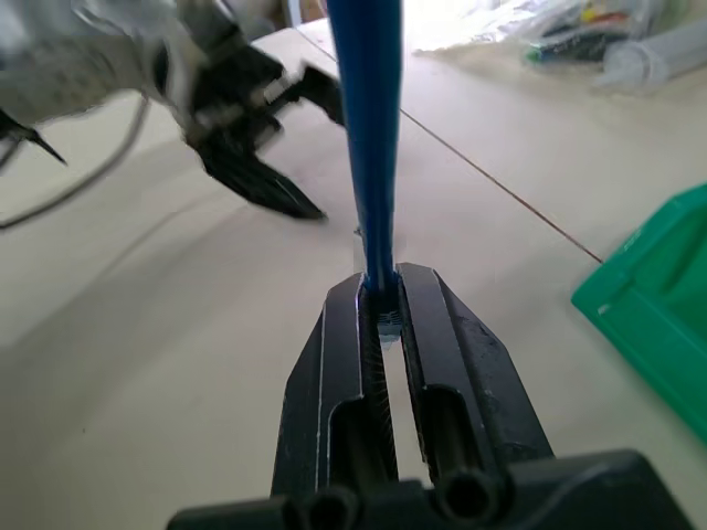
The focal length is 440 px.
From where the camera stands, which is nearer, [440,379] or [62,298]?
[440,379]

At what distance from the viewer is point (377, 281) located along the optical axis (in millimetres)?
82

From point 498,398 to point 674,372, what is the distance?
0.599 feet

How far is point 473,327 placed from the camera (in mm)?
73

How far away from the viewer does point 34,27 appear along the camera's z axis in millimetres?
226

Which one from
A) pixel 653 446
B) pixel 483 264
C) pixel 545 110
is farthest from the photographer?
pixel 545 110

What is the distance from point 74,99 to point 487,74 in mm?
367

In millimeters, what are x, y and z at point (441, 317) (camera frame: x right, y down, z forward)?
(16, 9, 74)

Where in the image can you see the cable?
[370,133]

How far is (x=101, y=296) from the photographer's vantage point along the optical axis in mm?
310

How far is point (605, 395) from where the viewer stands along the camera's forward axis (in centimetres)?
21.7

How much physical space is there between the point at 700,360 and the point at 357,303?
0.193 meters

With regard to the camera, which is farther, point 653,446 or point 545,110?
point 545,110

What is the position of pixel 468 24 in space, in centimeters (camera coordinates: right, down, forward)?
(13.9, -27.5, 49.6)

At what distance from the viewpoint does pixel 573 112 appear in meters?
0.383

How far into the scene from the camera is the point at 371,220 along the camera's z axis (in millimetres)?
67

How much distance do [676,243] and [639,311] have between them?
3.6 cm

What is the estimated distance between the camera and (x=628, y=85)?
0.392 metres
